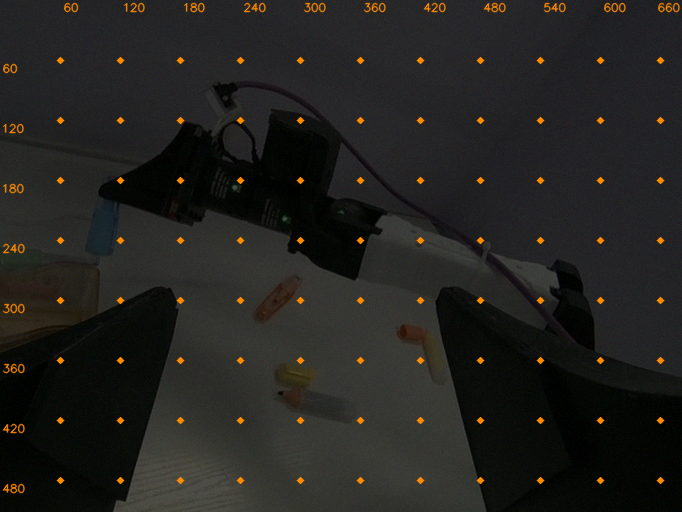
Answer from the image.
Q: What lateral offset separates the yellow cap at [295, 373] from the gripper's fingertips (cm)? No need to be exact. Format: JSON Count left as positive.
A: {"left_cm": 3}
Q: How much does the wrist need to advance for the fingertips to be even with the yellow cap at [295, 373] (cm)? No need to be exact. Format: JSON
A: {"estimate_cm": 14}
